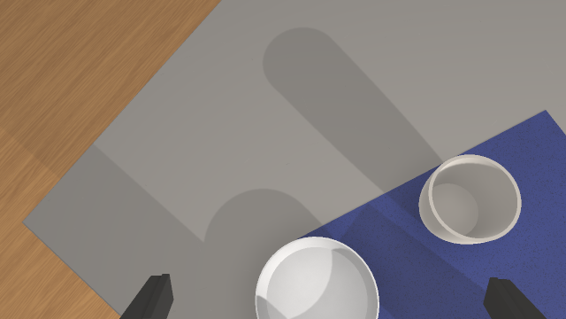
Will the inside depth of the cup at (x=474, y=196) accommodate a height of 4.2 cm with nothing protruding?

yes

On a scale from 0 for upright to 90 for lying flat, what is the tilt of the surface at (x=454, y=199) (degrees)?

90

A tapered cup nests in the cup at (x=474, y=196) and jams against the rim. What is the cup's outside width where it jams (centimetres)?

7.1

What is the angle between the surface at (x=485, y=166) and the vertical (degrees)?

2

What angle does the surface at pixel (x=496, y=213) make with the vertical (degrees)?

6

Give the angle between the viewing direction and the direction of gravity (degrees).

18

